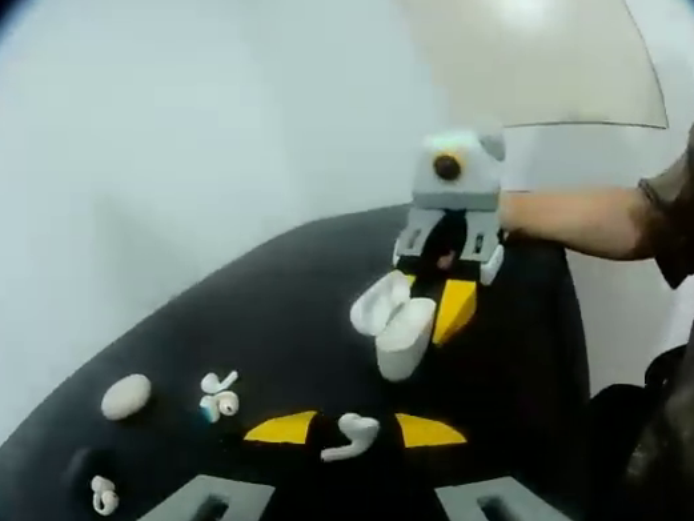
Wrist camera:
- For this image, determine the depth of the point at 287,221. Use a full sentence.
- The range from the camera to the point at 287,221 is 0.872 meters.
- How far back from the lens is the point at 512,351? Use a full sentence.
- The photo places the point at 512,351 at a depth of 0.143 meters.
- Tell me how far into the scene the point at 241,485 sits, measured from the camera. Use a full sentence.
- From where the picture was taken, the point at 241,485 is about 0.050 meters away.
